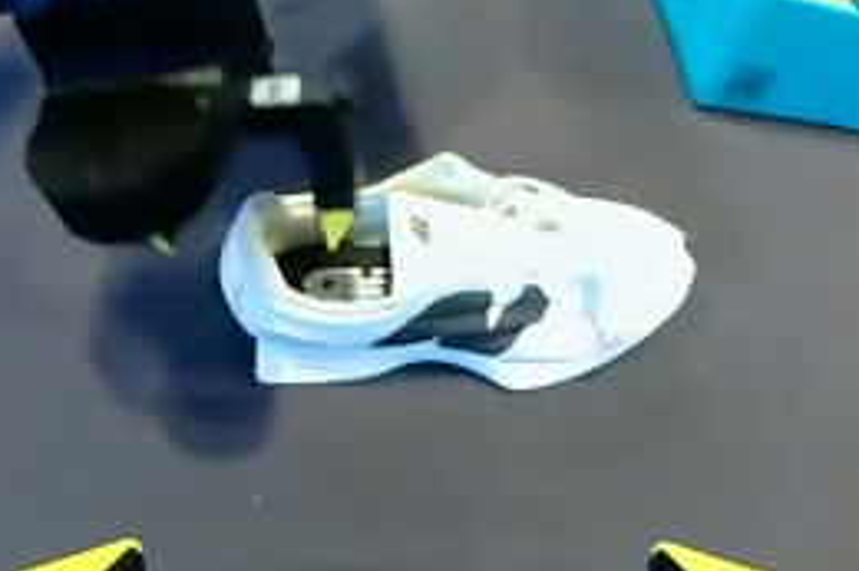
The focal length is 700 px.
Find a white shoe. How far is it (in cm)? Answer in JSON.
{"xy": [460, 288], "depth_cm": 35.2}
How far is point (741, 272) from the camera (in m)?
0.476
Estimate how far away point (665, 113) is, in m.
0.536
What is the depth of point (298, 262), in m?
0.399
